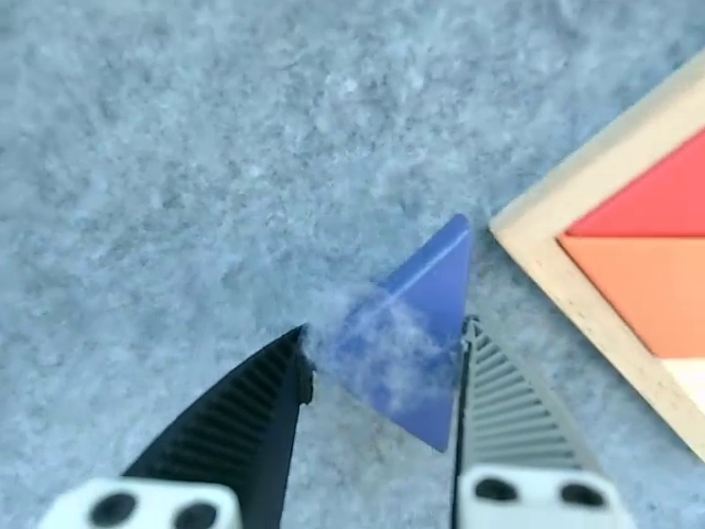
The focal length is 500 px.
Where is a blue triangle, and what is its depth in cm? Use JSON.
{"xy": [405, 330], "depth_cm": 11.6}
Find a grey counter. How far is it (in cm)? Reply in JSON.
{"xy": [166, 166], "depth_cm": 10.8}
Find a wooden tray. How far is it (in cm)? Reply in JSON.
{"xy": [551, 259], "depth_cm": 11.3}
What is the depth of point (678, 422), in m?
0.142
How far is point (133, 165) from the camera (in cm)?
10.8
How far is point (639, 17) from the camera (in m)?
0.095
